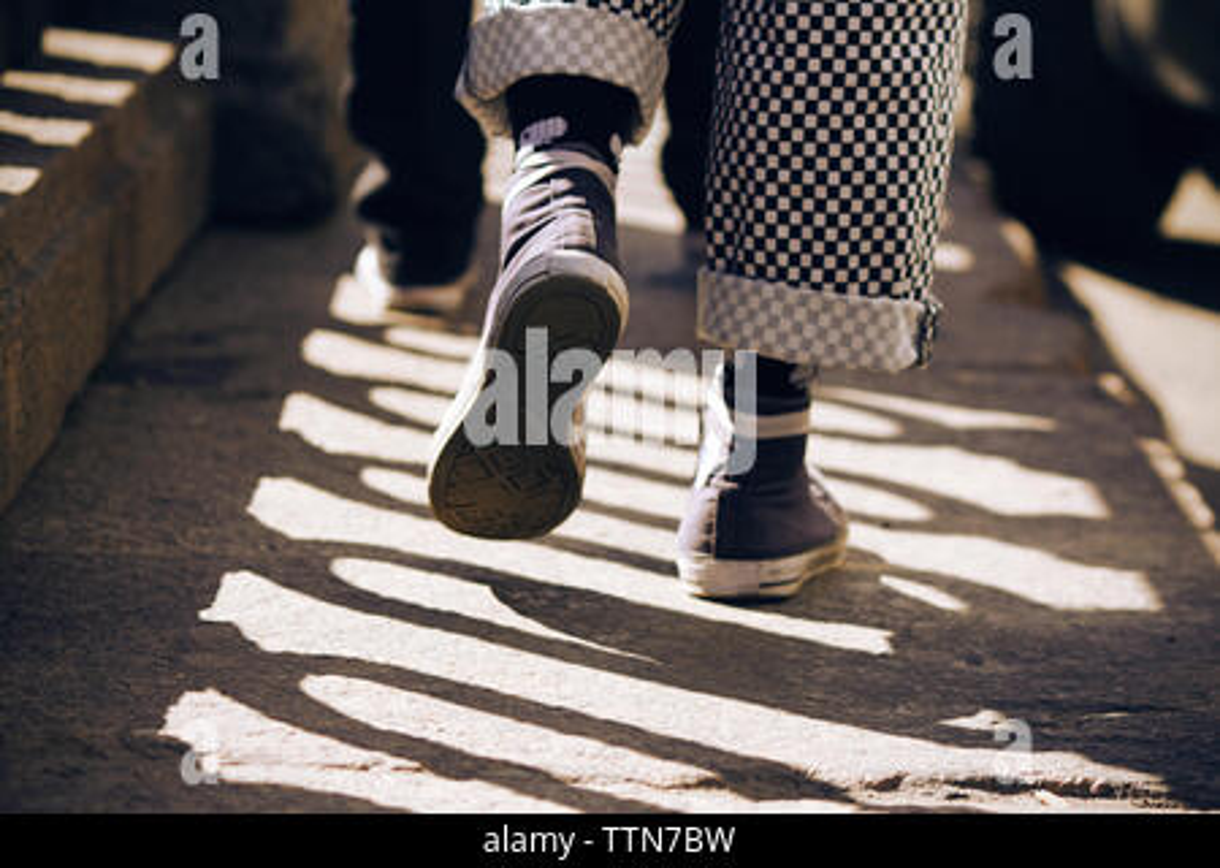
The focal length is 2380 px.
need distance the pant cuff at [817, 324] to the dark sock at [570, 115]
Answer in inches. 8.2
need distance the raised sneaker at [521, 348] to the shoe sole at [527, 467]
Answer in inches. 3.0
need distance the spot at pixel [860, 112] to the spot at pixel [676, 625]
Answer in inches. 15.0
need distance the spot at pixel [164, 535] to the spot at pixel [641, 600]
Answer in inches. 13.8
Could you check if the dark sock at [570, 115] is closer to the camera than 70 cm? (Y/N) N.
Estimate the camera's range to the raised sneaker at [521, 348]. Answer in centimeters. 146.5
